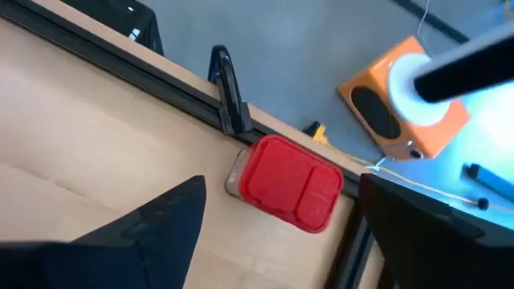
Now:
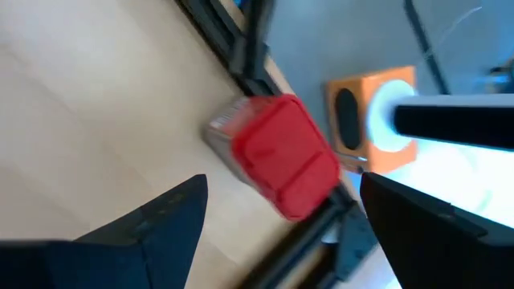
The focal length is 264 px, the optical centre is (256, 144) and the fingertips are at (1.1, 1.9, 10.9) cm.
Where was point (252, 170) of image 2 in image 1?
[262, 205]
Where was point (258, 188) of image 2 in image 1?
[277, 216]
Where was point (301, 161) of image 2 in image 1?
[302, 181]
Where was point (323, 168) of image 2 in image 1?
[322, 179]
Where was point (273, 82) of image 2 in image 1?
[263, 125]
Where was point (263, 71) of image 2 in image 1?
[251, 121]
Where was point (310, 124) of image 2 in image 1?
[295, 149]
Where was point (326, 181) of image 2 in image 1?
[331, 189]
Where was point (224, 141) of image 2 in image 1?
[237, 191]
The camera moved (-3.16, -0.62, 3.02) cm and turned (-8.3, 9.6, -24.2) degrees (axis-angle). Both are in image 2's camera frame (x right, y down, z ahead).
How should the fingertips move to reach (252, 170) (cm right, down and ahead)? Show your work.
Same point in image 1: (262, 205)
Lens distortion: small
With the camera's turn undone = (262, 205) rotated by (8.3, -9.6, 24.2) degrees = (201, 155)
Parallax in x = 201 - 252 = -51 px
Pixels from centre = 201 - 256 = -55 px
Depth = (focal length × move right - pixels from centre × move ahead) / parallax = (264 × (-3.16) - (-55) × 3.02) / (-51) = (-834.24 - (-166.1)) / (-51) = -668.14 / (-51) = 13.1 cm
Right of the camera = (x - centre x) × depth / focal length = (252 - 256) × 13.1 / 264 = -0.2 cm
Down from the camera = (y - centre y) × depth / focal length = (170 - 144) × 13.1 / 264 = 1.3 cm
From the fingertips = (right, down, depth) - fingertips = (-0.2, 1.3, 13.1) - (1.1, 1.9, 10.9) = (-1.3, -0.6, 2.2) cm
Would the fingertips close on that exact spot? no
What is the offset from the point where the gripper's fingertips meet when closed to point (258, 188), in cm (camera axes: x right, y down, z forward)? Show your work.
Same point in image 1: (277, 216)
Lens distortion: small
With the camera's turn undone = (277, 216) rotated by (8.3, -9.6, 24.2) degrees = (211, 171)
Parallax in x = 211 - 258 = -47 px
Pixels from centre = 211 - 256 = -45 px
Depth = (focal length × move right - pixels from centre × move ahead) / parallax = (264 × (-3.16) - (-45) × 3.02) / (-47) = (-834.24 - (-135.9)) / (-47) = -698.34 / (-47) = 14.9 cm
Right of the camera = (x - centre x) × depth / focal length = (258 - 256) × 14.9 / 264 = 0.1 cm
Down from the camera = (y - centre y) × depth / focal length = (188 - 144) × 14.9 / 264 = 2.5 cm
From the fingertips = (right, down, depth) - fingertips = (0.1, 2.5, 14.9) - (1.1, 1.9, 10.9) = (-1.0, 0.6, 4.0) cm
Would the fingertips close on that exact spot? no
